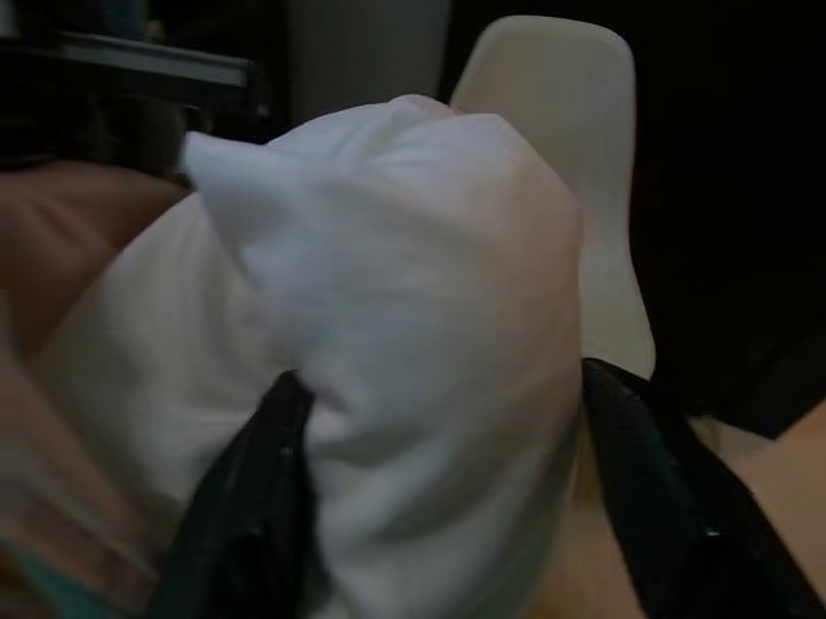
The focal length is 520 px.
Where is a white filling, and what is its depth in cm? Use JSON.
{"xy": [413, 324], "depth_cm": 7.2}
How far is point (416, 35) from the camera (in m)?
0.852
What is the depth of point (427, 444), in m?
0.074
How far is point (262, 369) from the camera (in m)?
0.096
